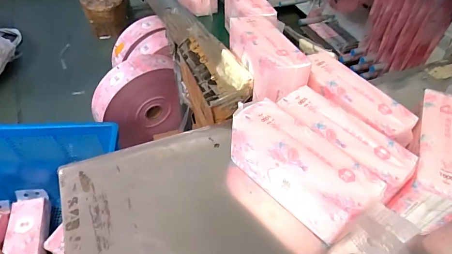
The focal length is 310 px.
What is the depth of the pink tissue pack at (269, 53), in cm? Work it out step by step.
Opposite edges: (259, 16), (259, 100)
Real size ≈ 18.7 cm
Size in pixels = 100 - 16 = 84 px
Depth = focal length × real size / size in pixels = 310 × 18.7 / 84 = 69.0 cm
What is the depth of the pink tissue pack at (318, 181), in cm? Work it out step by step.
Opposite edges: (237, 111), (357, 214)
Real size ≈ 28.3 cm
Size in pixels = √((357 - 237)² + (214 - 111)²) = 158 px
Depth = focal length × real size / size in pixels = 310 × 28.3 / 158 = 55.5 cm
